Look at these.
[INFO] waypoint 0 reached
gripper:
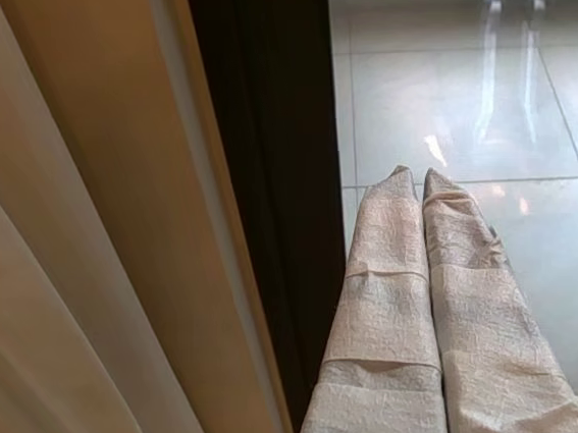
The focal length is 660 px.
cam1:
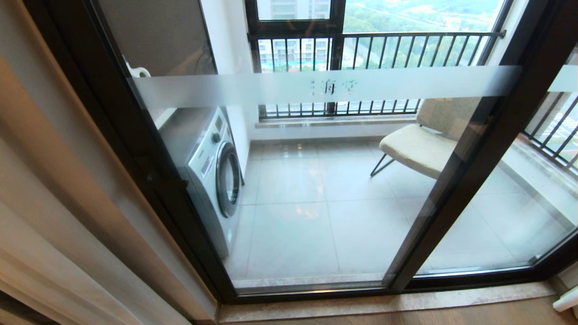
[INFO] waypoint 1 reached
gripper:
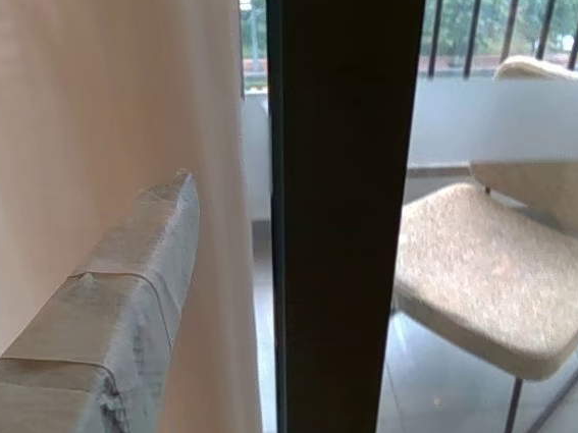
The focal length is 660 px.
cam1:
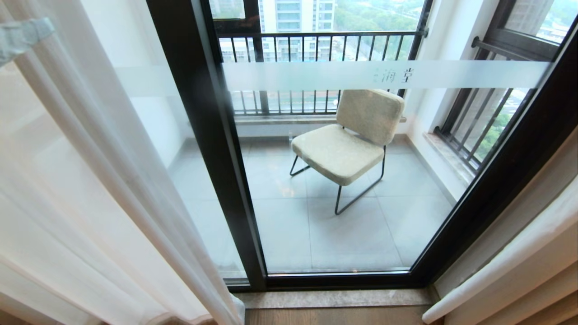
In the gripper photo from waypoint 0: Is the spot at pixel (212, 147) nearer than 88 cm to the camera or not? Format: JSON {"answer": true}
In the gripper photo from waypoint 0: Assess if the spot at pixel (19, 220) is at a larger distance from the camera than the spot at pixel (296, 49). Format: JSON {"answer": false}
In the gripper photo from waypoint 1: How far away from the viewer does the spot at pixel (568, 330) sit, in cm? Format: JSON {"answer_cm": 125.2}
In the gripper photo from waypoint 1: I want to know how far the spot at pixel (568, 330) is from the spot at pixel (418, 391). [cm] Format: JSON {"answer_cm": 42.3}
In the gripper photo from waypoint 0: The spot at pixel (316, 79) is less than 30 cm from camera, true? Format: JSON {"answer": false}
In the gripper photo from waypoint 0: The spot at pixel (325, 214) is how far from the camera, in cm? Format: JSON {"answer_cm": 65.8}
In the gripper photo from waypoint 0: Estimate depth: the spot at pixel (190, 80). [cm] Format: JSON {"answer_cm": 52.3}
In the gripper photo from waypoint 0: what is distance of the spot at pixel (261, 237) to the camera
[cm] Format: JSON {"answer_cm": 67.9}
